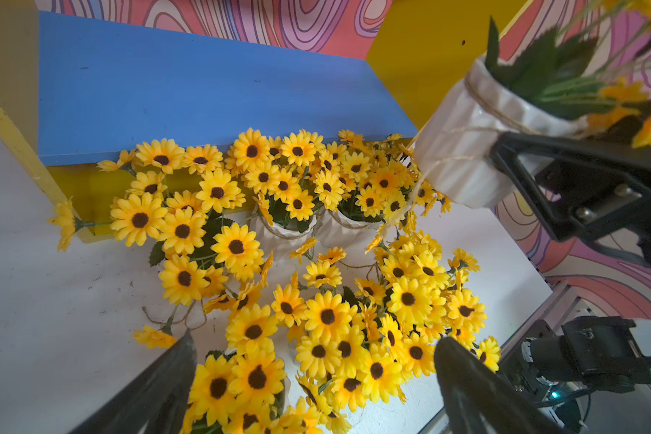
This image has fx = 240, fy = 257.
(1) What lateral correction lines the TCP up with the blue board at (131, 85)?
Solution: It's 19.5 centimeters left.
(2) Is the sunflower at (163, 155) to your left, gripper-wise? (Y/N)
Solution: Y
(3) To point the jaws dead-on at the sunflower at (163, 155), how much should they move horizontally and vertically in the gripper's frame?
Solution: Shift 12.6 centimeters left and 3.6 centimeters up.
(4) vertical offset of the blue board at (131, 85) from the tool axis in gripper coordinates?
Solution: Move 8.3 centimeters up.
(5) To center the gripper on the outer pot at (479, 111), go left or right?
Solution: right
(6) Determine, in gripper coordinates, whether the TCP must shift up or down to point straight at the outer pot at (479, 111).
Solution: It's up.
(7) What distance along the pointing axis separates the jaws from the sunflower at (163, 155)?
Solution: Close to 13.9 centimeters.
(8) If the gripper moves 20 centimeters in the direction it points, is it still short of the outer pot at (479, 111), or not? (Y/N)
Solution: N
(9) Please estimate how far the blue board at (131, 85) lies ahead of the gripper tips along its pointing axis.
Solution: Estimated 22.7 centimeters.
